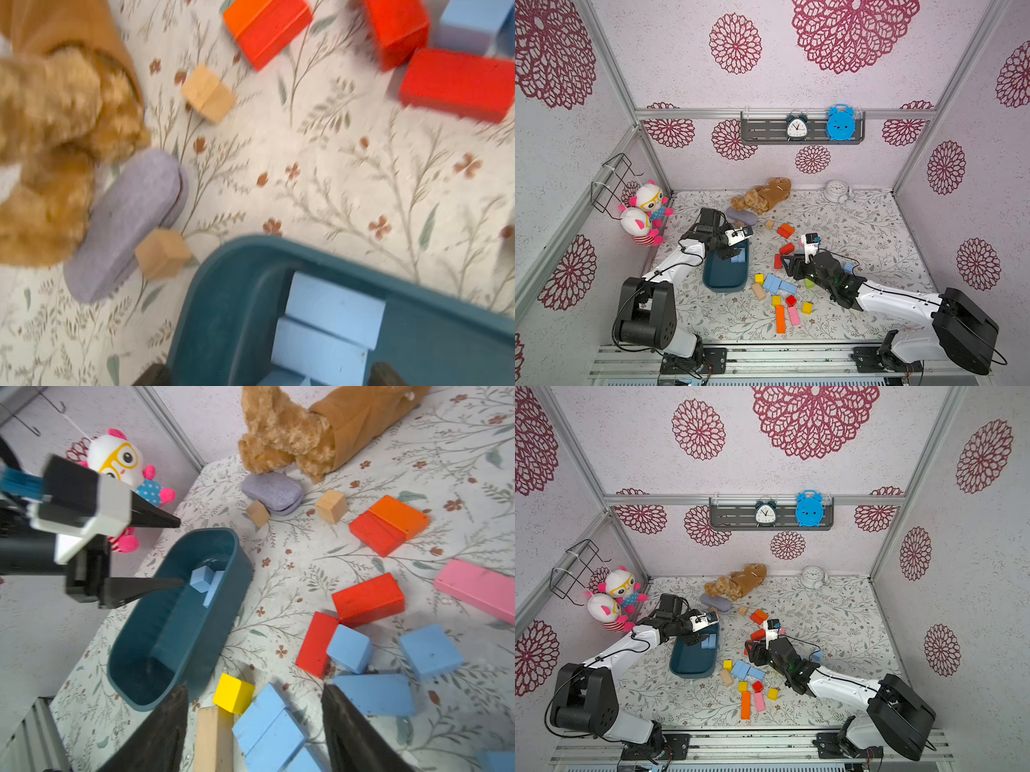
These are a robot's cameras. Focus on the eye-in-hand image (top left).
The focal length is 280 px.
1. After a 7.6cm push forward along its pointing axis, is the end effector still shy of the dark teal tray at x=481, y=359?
no
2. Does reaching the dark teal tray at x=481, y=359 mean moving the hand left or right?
Right, that's it.
